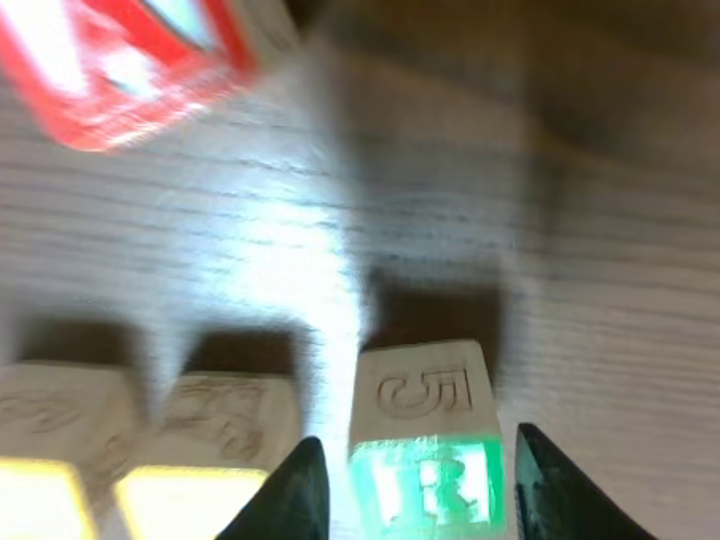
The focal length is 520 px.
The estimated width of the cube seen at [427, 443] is 3 centimeters.
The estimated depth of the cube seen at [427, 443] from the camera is 9 centimeters.
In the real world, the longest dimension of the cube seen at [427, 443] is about 4 centimeters.
